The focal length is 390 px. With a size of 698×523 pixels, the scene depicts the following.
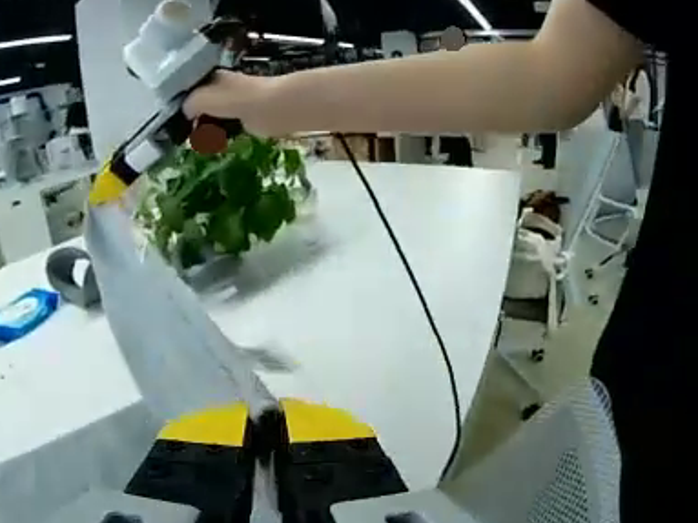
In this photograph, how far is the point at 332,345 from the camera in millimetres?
552

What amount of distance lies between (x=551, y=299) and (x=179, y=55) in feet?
3.573

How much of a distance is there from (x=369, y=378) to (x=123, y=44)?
3.533 meters

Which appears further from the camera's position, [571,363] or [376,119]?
[571,363]

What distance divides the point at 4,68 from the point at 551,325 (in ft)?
22.259

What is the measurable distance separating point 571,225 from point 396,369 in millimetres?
833

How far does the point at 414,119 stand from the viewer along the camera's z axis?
0.902ft

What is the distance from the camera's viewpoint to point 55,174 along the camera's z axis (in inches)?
101.29

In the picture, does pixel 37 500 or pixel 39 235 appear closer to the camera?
pixel 37 500

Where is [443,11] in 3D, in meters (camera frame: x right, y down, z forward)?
(1.542, -3.513, 4.629)

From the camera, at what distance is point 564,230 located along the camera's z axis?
3.435 ft

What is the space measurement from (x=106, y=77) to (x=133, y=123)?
25.91 inches

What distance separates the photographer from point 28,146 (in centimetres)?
243.7

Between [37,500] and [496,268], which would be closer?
[37,500]

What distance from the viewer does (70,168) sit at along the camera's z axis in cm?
275.5

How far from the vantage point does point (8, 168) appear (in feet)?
7.806

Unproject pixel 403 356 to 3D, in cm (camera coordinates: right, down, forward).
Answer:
(7.8, 13.1, 52.4)

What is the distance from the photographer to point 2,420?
0.330m

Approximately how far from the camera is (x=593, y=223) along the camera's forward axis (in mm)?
1913

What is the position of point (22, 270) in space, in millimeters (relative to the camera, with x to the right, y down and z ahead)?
(-874, 49, 772)

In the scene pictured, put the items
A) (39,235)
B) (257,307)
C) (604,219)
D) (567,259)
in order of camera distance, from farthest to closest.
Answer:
(39,235) → (604,219) → (567,259) → (257,307)

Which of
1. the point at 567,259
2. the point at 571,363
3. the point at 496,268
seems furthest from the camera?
the point at 571,363

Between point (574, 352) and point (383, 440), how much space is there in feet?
5.295
